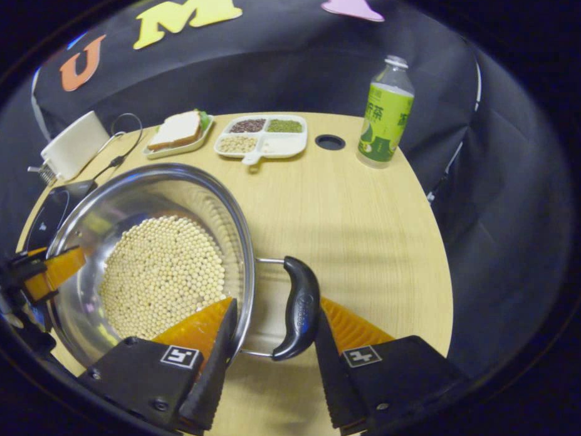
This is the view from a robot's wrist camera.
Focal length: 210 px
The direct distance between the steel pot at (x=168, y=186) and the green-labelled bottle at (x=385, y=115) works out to 28.8 cm.
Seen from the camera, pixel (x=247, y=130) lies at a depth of 35.3 cm.
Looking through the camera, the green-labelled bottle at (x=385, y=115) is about 21.7 cm away.
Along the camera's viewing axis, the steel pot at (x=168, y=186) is 18.6 cm out.
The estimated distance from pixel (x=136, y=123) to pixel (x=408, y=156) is 100.4 cm.
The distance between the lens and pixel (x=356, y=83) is 43.0 cm.
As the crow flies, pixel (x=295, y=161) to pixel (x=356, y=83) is 39.9 cm.
